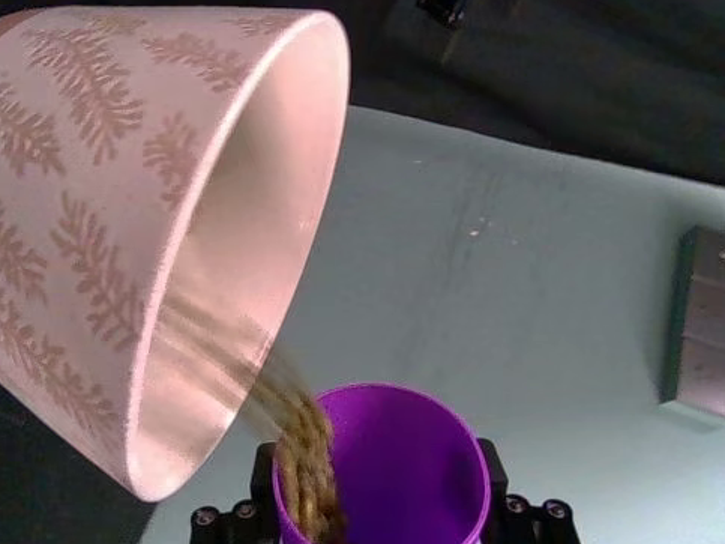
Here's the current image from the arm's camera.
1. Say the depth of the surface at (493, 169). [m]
0.918 metres
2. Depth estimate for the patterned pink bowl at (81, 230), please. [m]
0.105 metres
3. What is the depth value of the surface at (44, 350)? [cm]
11.4 centimetres
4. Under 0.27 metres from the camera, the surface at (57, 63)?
yes
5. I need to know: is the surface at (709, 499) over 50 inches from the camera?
no
